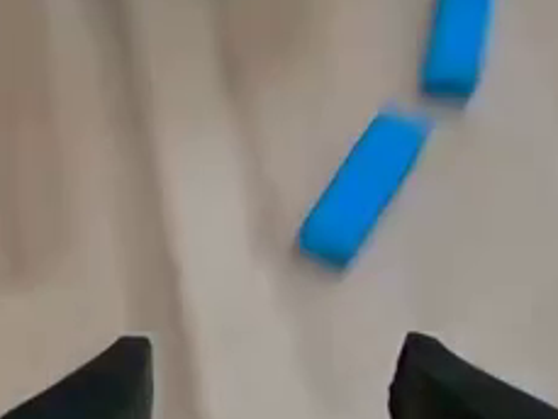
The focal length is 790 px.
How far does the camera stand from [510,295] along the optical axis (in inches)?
13.42

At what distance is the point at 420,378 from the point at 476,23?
0.328 meters

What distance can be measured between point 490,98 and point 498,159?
35mm

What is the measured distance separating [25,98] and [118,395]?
33.6 centimetres

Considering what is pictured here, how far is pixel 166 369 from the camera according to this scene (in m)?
0.322

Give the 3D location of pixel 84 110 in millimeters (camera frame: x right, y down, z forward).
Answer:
(-97, -49, 386)

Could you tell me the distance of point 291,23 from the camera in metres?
0.413

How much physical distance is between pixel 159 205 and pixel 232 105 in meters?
0.064

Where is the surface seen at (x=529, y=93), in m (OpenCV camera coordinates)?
(0.119, -0.055, 0.392)

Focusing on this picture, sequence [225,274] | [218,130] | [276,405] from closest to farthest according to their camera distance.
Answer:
[276,405], [225,274], [218,130]

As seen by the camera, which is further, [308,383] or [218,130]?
[218,130]

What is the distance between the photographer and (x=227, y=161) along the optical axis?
371 mm

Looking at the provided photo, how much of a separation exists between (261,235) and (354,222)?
4.2 centimetres

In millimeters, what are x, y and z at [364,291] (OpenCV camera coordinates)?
(35, 35, 341)

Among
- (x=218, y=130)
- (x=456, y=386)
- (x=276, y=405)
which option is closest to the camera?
(x=456, y=386)

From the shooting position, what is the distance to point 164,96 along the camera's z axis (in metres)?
0.390

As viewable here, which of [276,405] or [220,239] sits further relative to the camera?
[220,239]

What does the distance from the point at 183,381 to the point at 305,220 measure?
8.6 cm

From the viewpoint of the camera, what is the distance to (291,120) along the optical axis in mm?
383

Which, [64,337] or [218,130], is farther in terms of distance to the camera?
[218,130]

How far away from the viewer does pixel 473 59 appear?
0.384 meters

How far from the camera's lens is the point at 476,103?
0.389 metres

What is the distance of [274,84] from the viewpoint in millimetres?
394
